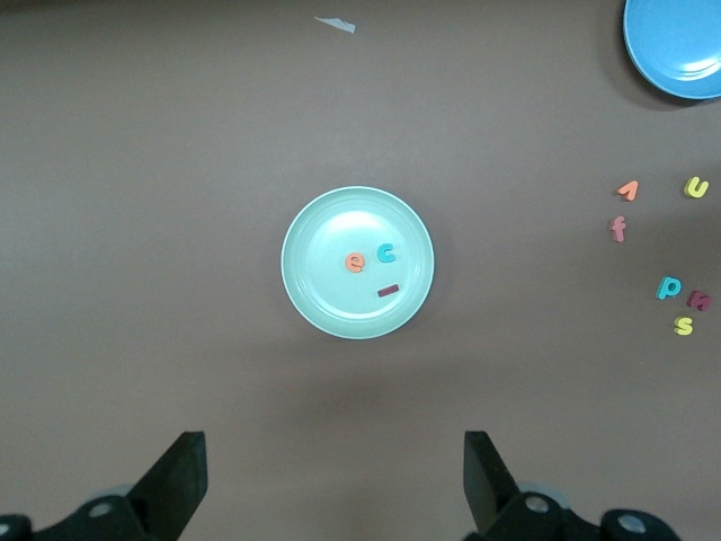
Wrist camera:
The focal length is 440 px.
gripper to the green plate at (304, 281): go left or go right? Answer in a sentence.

Relative to my fingers, the green plate at (304, 281) is on my left.

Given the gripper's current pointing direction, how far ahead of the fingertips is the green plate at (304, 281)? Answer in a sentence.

In the pointing direction, the distance still to close between the jaws and the green plate at (304, 281) is 41.6 centimeters.

